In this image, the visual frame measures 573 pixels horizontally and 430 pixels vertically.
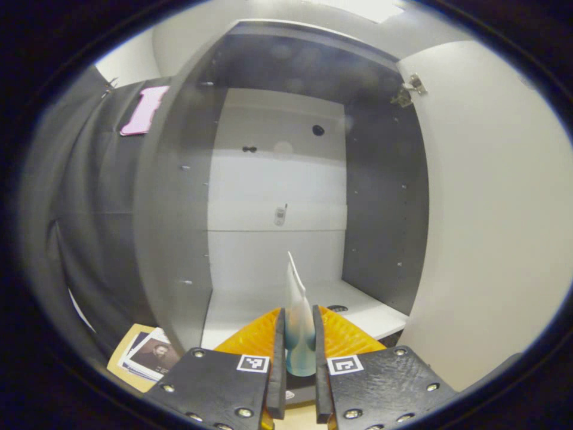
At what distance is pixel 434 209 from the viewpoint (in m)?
0.236

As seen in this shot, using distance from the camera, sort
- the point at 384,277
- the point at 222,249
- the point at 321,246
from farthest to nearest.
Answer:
1. the point at 321,246
2. the point at 222,249
3. the point at 384,277

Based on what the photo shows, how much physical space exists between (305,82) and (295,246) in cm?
52.5

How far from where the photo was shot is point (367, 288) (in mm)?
409

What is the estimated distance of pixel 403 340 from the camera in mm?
242

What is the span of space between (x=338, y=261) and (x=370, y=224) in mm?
174

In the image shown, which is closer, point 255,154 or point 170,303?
point 170,303

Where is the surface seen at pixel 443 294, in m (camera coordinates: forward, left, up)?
(0.193, -0.239, -0.139)

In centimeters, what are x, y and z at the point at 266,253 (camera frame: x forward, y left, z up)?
(47.3, 5.2, -11.1)

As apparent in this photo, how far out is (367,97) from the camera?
397mm

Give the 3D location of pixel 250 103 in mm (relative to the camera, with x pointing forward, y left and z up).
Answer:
(465, 111, 371)

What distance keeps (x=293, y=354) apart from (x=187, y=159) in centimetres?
27.5

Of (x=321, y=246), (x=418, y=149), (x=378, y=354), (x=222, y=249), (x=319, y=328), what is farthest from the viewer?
(x=321, y=246)

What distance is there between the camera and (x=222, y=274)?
0.446 meters

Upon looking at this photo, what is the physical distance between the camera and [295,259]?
1.615 ft

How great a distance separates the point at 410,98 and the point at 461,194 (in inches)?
9.63

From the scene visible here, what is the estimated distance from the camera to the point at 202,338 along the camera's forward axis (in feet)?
0.727

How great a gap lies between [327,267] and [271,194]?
28.0cm

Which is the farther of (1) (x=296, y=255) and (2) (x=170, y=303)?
(1) (x=296, y=255)

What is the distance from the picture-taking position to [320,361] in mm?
61

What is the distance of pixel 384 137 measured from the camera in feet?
1.171

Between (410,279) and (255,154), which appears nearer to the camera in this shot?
(410,279)

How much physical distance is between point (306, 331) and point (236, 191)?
414mm
